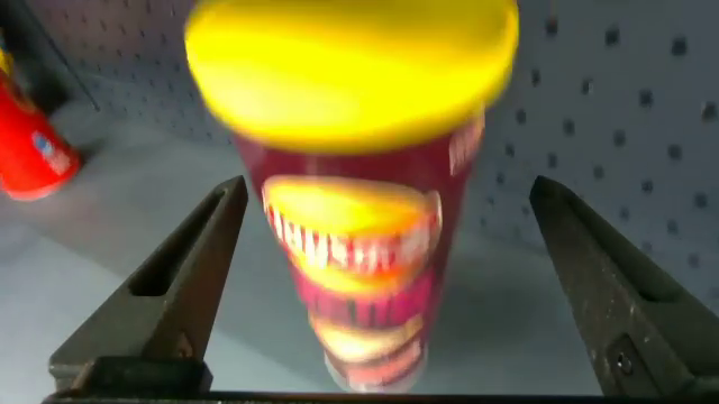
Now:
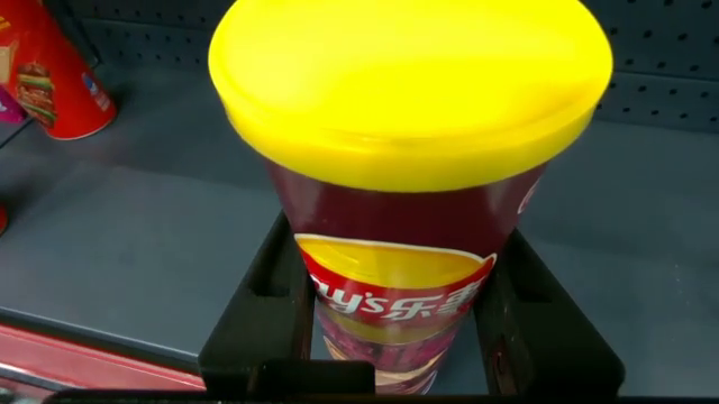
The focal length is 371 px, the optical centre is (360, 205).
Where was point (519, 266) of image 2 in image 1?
on the gripper
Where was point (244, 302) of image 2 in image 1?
on the gripper
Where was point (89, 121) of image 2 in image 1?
[36, 181]
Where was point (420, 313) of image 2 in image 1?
on the gripper
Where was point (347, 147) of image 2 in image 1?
moved
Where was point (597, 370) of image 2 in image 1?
on the gripper
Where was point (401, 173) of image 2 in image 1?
moved
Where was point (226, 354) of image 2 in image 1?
on the gripper
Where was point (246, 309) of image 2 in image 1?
on the gripper
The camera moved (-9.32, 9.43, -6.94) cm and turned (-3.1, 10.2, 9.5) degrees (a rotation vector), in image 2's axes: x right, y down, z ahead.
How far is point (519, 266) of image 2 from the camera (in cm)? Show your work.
Same point in image 1: it moves with the camera, so can't triangulate
Estimated depth ≈ 9.0 cm
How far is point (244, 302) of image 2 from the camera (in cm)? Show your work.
Same point in image 1: it moves with the camera, so can't triangulate
Estimated depth ≈ 7.8 cm
